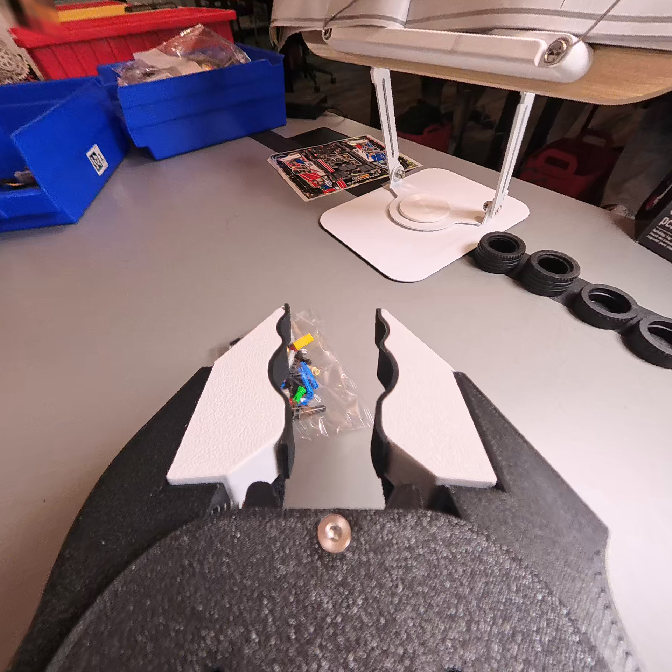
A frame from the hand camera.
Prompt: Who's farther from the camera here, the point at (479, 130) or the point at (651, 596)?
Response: The point at (479, 130).

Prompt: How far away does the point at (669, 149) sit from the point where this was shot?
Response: Around 1178 mm.

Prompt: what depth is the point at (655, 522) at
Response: Around 158 mm.

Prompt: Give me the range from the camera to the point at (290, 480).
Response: Around 179 mm.

